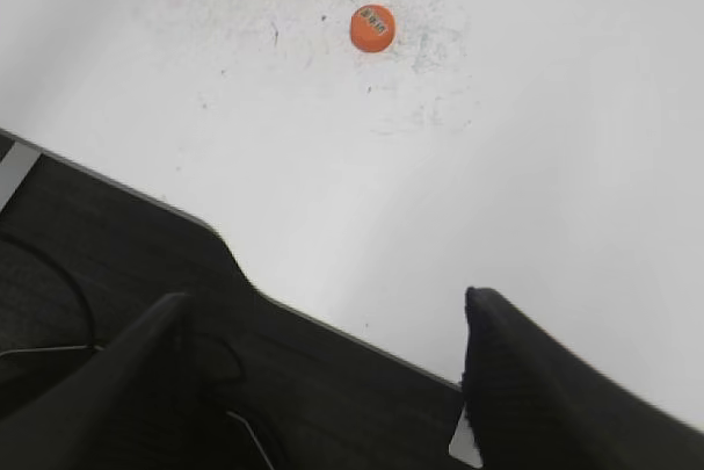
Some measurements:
Check whether the end effector's approach axis comes within 31 mm of the orange cap.
Answer: No
What is the depth gap between the gripper fingertips and the orange cap, along the approach direction only (millimeters)? A rough figure will do.
Answer: 288 mm
